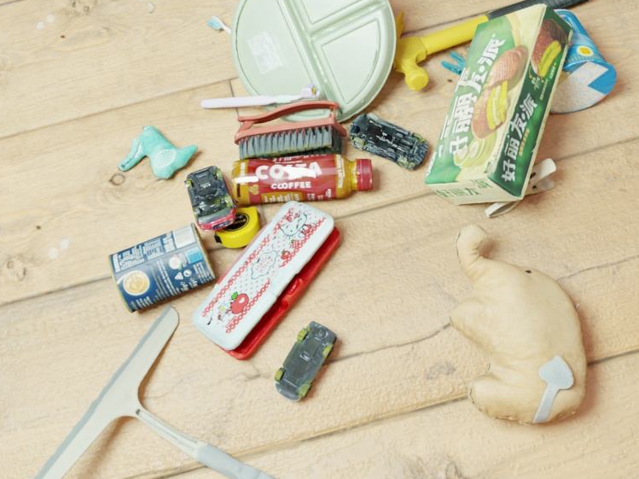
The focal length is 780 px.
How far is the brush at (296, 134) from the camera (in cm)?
100.8
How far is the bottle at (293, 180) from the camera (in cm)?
98.5
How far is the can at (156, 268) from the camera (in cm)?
93.9
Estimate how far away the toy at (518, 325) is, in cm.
86.4
